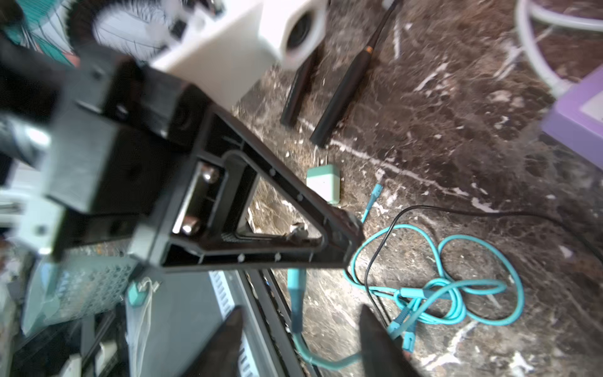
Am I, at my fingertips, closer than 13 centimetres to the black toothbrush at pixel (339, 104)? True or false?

false

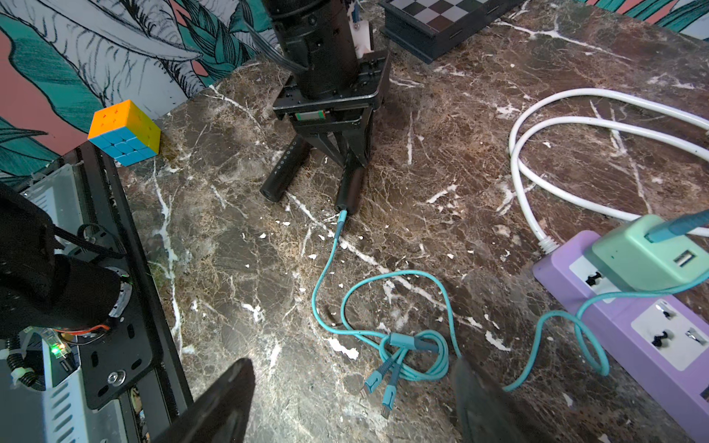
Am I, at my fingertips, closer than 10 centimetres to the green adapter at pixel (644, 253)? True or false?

false

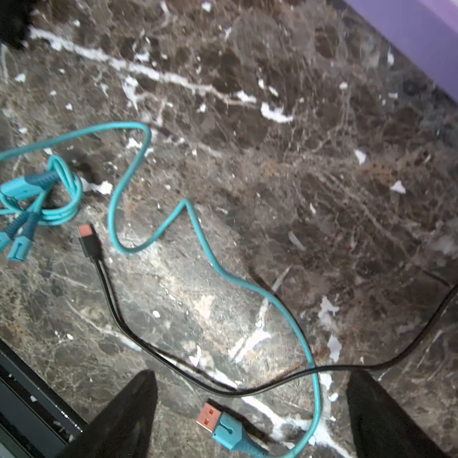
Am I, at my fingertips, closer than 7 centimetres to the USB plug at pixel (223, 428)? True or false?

false

